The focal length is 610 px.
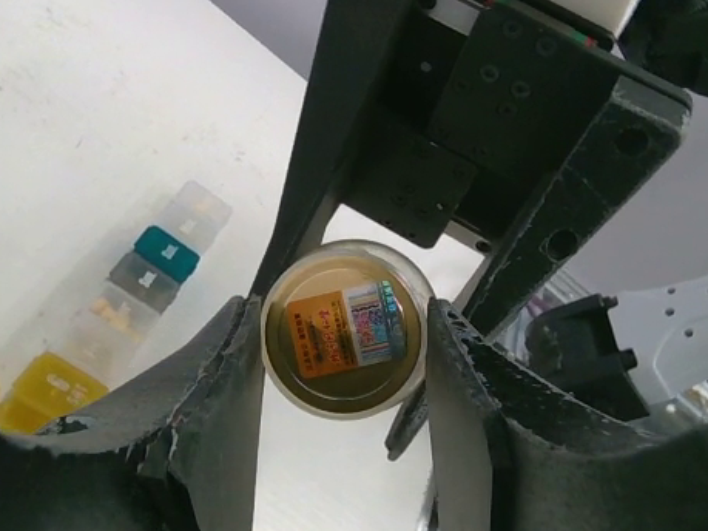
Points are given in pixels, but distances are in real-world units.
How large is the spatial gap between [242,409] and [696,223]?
2.258 feet

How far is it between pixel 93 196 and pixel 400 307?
0.332 m

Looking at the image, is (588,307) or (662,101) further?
(588,307)

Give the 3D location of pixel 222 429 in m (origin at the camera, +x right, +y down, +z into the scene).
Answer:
(-0.018, 0.023, 0.085)

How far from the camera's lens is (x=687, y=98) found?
151mm

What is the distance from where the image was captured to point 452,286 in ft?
1.953

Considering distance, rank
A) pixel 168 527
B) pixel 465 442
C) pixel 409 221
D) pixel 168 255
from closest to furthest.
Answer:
pixel 168 527 → pixel 465 442 → pixel 409 221 → pixel 168 255

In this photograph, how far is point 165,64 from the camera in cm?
53.1

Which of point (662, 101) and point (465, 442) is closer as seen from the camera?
point (465, 442)

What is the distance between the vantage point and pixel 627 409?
1.304ft

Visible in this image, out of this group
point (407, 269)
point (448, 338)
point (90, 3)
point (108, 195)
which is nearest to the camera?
point (448, 338)

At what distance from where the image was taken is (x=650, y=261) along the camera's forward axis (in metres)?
0.706

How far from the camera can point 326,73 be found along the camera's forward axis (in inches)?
6.60

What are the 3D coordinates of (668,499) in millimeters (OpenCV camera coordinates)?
(19, 14, 37)

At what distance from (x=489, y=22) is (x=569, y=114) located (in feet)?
0.112

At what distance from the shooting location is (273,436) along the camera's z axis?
38.9 cm

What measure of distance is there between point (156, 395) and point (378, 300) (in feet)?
0.214

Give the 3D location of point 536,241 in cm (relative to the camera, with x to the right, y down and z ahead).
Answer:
(5.0, -0.7, 16.7)

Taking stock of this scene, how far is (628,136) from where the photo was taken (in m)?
0.149

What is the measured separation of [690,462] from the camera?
3.4cm

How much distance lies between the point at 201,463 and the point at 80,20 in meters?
0.529

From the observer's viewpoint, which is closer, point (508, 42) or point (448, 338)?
point (448, 338)

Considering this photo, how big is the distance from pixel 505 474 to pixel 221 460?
0.132 ft
